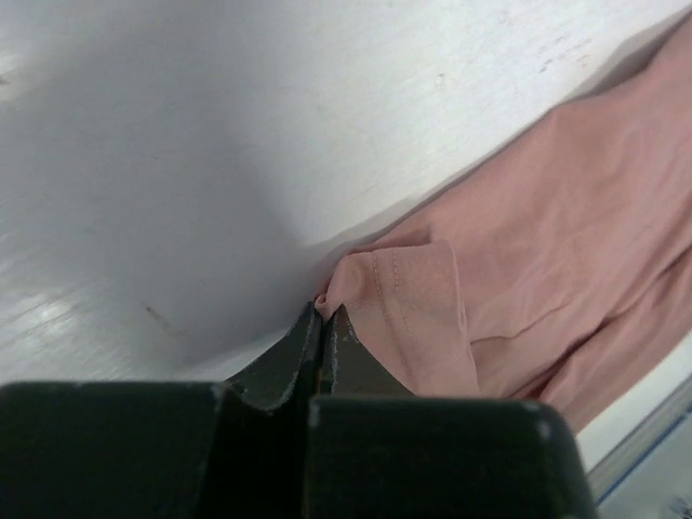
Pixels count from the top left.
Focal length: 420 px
Depth reading at the spot at pixel (27, 363) in millimetres?
Answer:
111
Taking the spot at pixel (274, 382) as the closer one, how much farther is the spot at pixel (174, 280) in millimetres?
Answer:
42
Distance, the spot at pixel (274, 382) to the spot at pixel (349, 194) in millimetres?
Answer:
76
Can you tell me which is farther away, the spot at pixel (310, 228) or the spot at pixel (648, 385)?
Answer:
spot at pixel (648, 385)
Work out how far the spot at pixel (174, 280) is from the spot at pixel (27, 363). I need it in millimetres.
Answer:
43
